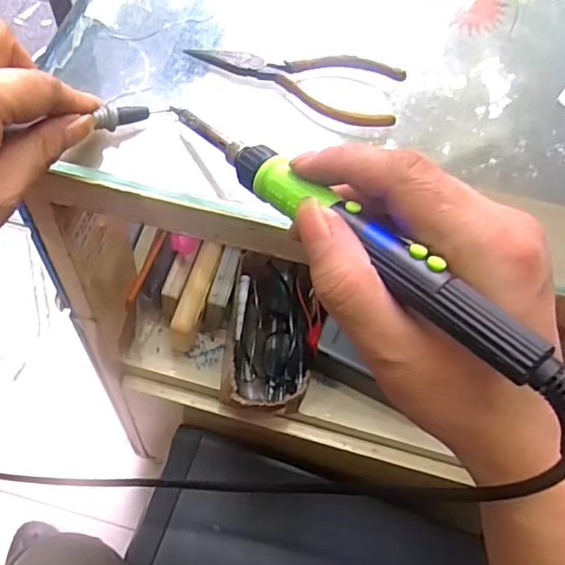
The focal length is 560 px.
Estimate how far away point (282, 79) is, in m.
0.318
